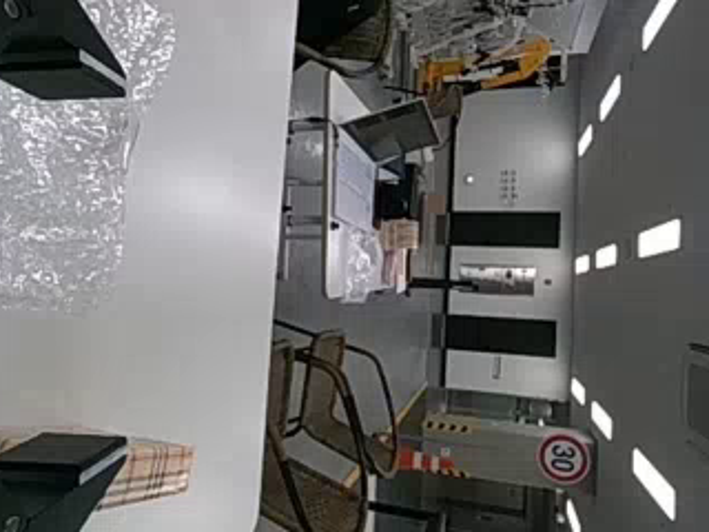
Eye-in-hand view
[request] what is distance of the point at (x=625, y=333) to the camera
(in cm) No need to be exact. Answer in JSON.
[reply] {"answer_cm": 586}
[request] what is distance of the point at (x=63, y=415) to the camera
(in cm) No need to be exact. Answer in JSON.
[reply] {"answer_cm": 36}
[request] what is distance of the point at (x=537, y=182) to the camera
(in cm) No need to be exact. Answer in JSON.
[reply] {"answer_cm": 860}
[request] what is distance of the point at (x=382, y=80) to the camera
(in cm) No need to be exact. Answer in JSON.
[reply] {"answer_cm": 448}
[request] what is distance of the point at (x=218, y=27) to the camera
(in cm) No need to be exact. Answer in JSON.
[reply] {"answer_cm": 54}
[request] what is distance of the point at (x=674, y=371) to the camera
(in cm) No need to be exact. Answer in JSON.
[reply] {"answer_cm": 432}
